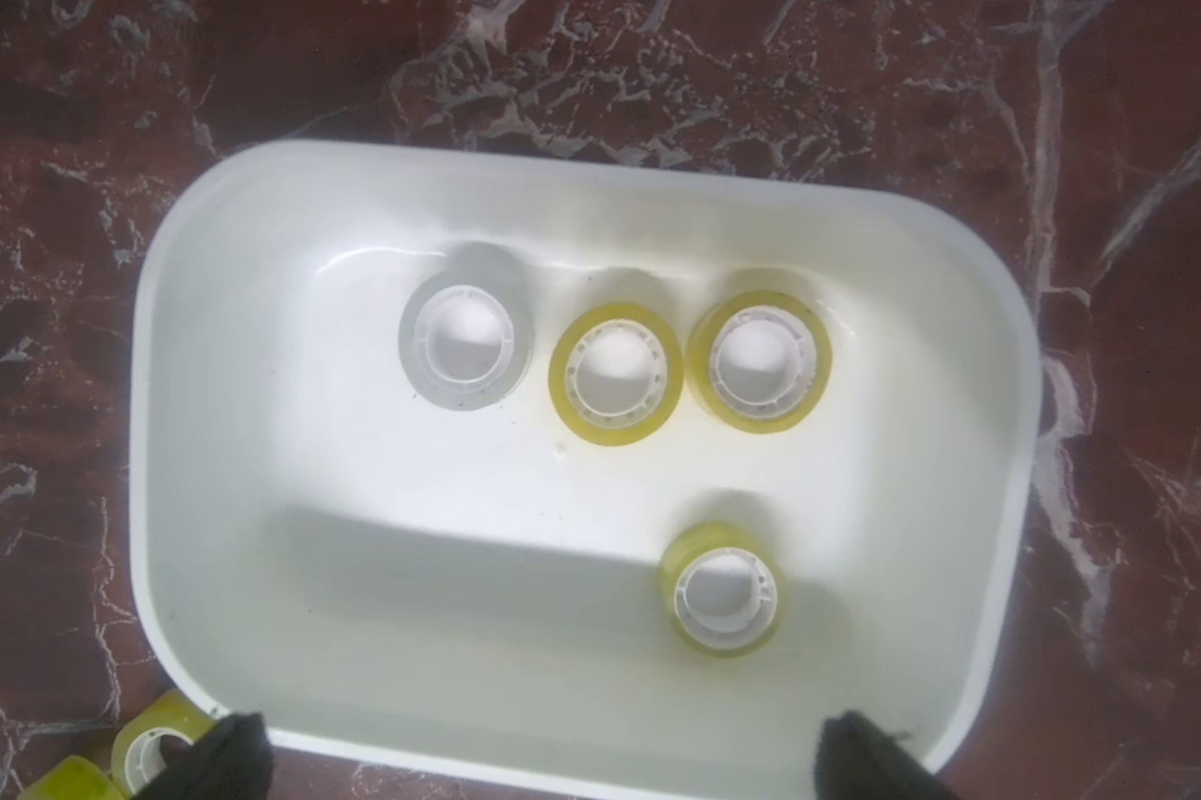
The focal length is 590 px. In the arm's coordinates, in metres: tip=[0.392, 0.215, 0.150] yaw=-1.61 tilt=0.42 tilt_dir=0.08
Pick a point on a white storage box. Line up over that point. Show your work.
White storage box: pixel (352, 619)
Spot straight below the gripper: (560, 531)
Offset right in the picture ≈ -0.081 m
Offset up in the picture ≈ -0.033 m
Picture right, in the arm's axes = (cos(yaw), sin(yaw)) = (cos(-1.61), sin(-1.61)) = (-0.039, -0.999)
Picture up, in the arm's axes = (-sin(yaw), cos(yaw)) = (0.999, -0.039)
Move = offset right * picture right + offset up * picture up = -0.081 * (-0.039, -0.999) + (-0.033) * (0.999, -0.039) = (-0.030, 0.082) m
New position = tip + move = (0.392, 0.215) + (-0.030, 0.082) = (0.362, 0.297) m
Length of the move = sqrt((-0.030)^2 + 0.082^2) = 0.087 m
Lined up to begin with (within 0.02 m)? 0.087 >= 0.02, so no
